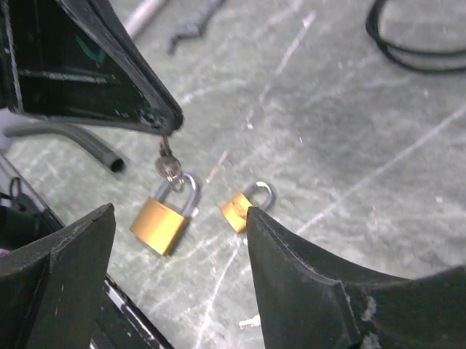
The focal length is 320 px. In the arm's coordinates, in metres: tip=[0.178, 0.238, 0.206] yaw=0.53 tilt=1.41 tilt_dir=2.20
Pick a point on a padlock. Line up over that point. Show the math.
Padlock: at (159, 223)
Spot straight below the gripper: (293, 280)
Gap right in the picture ≈ -0.144 m
Gap up in the picture ≈ 0.076 m
Picture right, in the arm's axes = (cos(yaw), sin(yaw)) = (cos(0.53), sin(0.53)) = (0.863, 0.506)
Picture up, in the arm's axes = (-sin(yaw), cos(yaw)) = (-0.506, 0.863)
Move = gap right · picture right + gap up · picture up = -0.144 · (0.863, 0.506) + 0.076 · (-0.506, 0.863) = (-0.163, -0.007) m
New position = tip + move = (0.178, 0.238) + (-0.163, -0.007) = (0.015, 0.231) m
Distance to move = √((-0.163)² + (-0.007)²) = 0.163 m
Lined up to begin with (within 0.02 m)? 0.163 ≥ 0.02, so no
